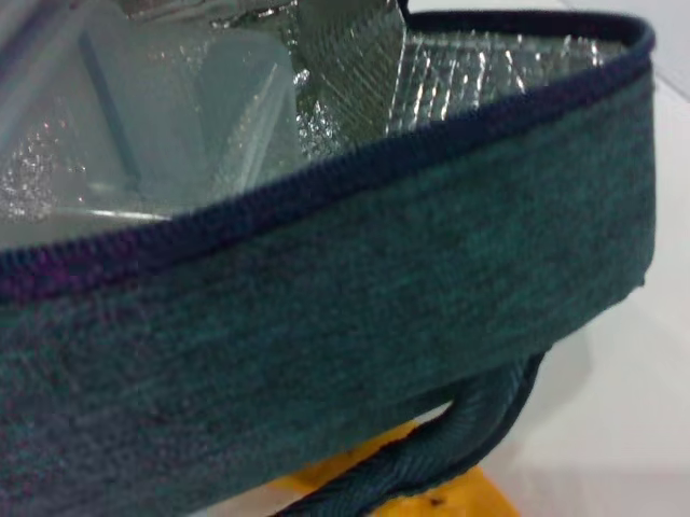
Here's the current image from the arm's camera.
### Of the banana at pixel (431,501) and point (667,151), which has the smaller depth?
The banana at pixel (431,501).

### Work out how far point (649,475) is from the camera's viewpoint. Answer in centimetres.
23.4 cm.

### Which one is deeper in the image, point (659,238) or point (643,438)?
Point (659,238).

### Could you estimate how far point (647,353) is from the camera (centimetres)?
26.3 cm.

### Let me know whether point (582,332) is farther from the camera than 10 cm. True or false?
True.

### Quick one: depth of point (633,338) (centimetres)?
26.7 cm.

